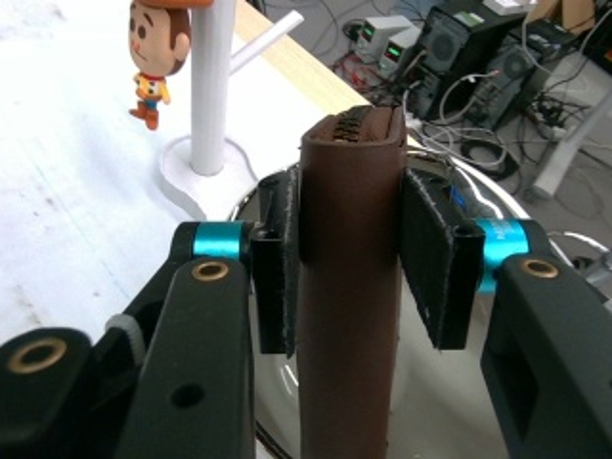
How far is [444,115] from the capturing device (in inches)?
61.22

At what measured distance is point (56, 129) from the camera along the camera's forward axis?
0.918 ft

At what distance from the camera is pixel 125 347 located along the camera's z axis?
6.7cm

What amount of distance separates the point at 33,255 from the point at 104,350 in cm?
19.5

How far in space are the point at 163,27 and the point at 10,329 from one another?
155 mm

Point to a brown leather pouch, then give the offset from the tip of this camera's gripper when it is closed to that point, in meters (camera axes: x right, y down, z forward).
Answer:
(347, 287), offset (-0.002, 0.007, -0.016)

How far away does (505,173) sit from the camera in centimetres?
146.2

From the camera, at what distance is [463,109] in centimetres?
156.1

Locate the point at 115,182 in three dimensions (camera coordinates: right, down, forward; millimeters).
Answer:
(-119, -29, 262)

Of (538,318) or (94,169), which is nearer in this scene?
(538,318)

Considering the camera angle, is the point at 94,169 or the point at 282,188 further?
the point at 94,169

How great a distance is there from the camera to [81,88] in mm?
308

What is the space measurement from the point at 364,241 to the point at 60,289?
0.184m

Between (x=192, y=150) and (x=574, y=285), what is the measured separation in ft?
0.749

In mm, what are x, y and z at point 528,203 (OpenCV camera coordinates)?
(761, -88, 1393)

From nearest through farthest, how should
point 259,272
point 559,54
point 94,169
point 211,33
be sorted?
point 259,272 < point 211,33 < point 94,169 < point 559,54

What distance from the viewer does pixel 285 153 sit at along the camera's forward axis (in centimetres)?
30.9

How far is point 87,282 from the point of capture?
0.219m
